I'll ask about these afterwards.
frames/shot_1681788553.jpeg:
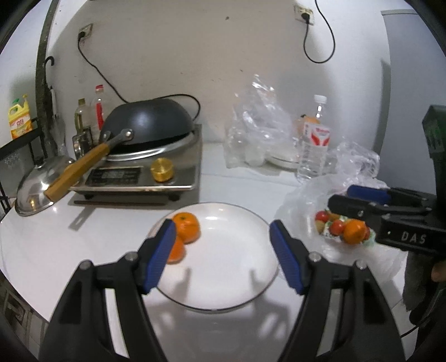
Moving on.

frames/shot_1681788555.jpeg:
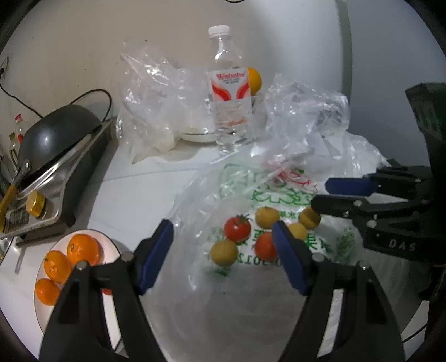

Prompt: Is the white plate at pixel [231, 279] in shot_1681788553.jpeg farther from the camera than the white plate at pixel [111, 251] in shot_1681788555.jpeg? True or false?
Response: True.

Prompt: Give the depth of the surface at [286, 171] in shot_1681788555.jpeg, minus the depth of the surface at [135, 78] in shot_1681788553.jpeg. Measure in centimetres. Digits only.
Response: -32.7

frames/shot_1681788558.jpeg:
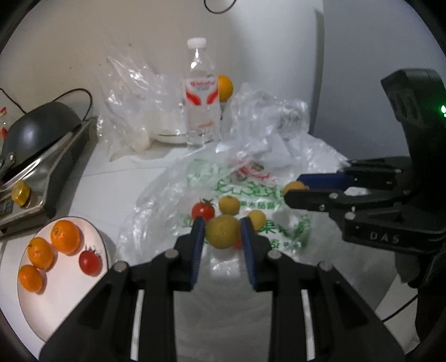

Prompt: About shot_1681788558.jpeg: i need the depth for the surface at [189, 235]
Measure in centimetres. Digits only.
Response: 9.5

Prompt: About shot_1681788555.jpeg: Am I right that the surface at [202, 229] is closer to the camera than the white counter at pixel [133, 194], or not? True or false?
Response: True.

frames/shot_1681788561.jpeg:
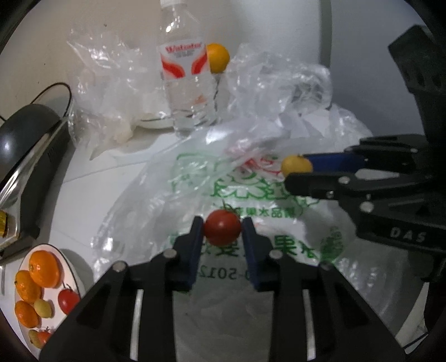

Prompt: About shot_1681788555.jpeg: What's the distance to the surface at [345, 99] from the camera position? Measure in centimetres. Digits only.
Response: 18.4

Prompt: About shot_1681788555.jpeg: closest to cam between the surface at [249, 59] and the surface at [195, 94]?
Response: surface at [195, 94]

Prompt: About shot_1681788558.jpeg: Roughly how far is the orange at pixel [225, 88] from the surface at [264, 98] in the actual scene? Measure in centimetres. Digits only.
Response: 27.0

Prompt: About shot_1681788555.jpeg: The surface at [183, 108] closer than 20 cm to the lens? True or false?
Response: False.

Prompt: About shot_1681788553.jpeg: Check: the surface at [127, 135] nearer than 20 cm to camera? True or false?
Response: False.

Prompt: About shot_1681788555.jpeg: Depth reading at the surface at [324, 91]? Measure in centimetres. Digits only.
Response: 18.8

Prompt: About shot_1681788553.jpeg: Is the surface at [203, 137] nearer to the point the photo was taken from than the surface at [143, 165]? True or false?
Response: False.

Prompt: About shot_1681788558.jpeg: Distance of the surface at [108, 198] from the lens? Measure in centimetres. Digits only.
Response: 23.7

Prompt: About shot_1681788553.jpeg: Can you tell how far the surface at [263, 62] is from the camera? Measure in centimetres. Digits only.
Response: 52.9

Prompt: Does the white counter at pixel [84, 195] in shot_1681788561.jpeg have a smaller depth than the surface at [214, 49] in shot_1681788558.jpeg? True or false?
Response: True.

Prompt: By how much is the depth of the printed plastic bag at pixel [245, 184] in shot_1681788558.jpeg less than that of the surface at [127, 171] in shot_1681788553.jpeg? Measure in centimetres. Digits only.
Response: 4.3

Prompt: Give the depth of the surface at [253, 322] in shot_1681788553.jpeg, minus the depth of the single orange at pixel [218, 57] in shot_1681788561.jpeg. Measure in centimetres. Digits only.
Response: -21.5

